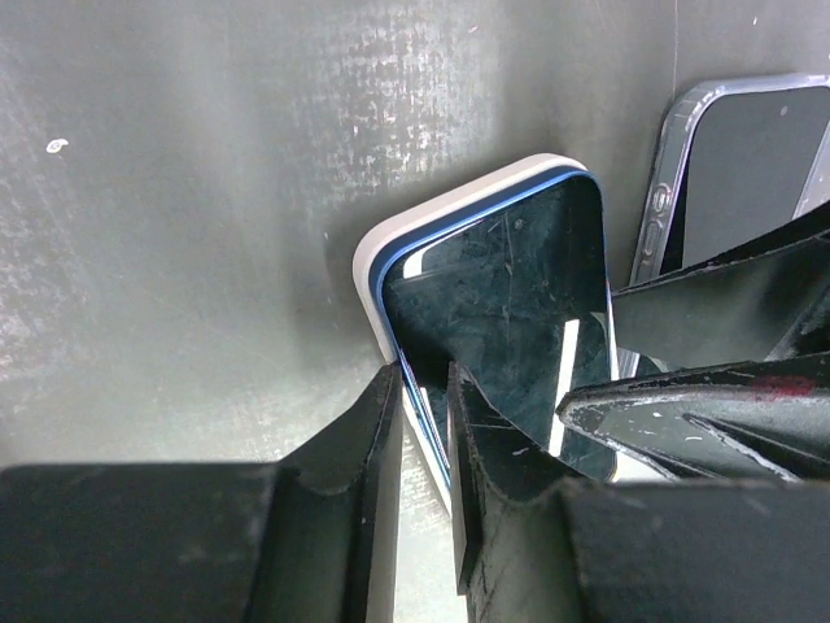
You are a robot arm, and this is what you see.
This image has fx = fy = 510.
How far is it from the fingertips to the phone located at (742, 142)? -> 5.2 inches
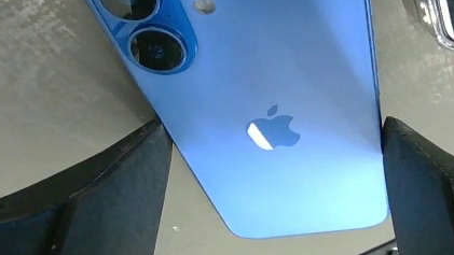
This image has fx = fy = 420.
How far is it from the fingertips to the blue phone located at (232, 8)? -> 2.2 inches
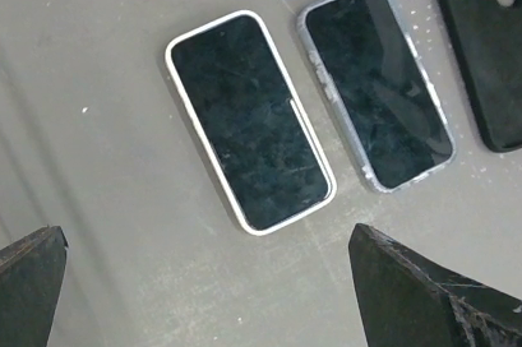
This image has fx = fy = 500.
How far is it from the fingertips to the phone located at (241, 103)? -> 8.5 inches
